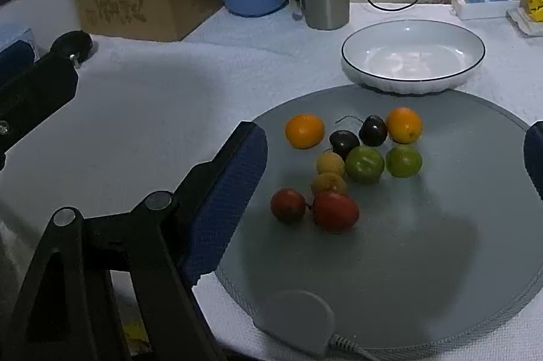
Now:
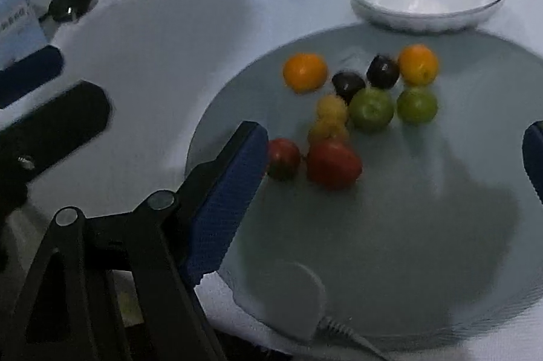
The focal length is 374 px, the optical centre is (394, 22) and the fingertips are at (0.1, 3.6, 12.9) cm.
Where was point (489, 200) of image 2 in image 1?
[470, 237]
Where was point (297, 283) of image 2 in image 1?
[307, 308]
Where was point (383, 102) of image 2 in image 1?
[375, 158]
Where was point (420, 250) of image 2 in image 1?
[412, 280]
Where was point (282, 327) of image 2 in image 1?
[296, 344]
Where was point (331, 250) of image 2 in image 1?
[336, 281]
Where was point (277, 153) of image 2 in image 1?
[285, 201]
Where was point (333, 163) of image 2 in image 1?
[334, 210]
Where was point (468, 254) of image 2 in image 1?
[452, 282]
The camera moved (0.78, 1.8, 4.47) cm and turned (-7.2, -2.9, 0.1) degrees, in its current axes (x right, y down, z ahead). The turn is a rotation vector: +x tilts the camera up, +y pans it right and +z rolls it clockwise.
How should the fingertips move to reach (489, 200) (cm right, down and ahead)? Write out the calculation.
Match in image 1: (470, 237)
Lens distortion: too large to triangulate
Estimated depth ≈ 20.6 cm
Right of the camera ≈ 5.8 cm
Down from the camera ≈ 11.0 cm
Offset = (right, down, depth) - fingertips = (5.8, 11.0, 20.6) - (0.1, 3.6, 12.9) = (5.7, 7.4, 7.7) cm
Would closing now pinch that exact spot? no
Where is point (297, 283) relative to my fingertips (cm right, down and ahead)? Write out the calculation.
Match in image 1: (307, 308)
Lens distortion: too large to triangulate
Estimated depth ≈ 15.6 cm
Right of the camera ≈ -5.1 cm
Down from the camera ≈ 13.8 cm
Offset = (right, down, depth) - fingertips = (-5.1, 13.8, 15.6) - (0.1, 3.6, 12.9) = (-5.2, 10.2, 2.7) cm
Would closing now pinch that exact spot? no
